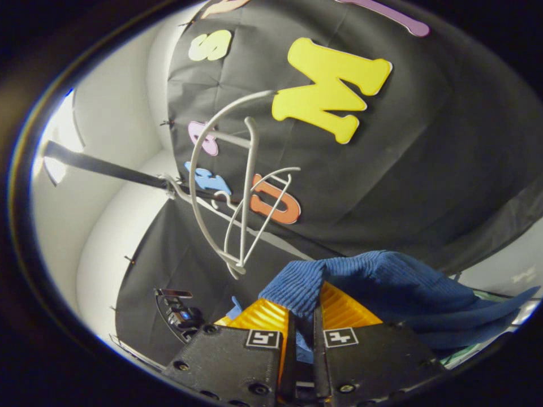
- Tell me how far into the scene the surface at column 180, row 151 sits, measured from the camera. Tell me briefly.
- Looks like 97.8 cm.
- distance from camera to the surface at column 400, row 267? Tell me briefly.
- Approximately 10.7 cm.
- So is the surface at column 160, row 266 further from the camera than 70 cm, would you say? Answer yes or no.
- Yes.
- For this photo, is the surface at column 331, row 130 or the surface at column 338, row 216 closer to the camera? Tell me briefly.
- The surface at column 331, row 130, it seems.
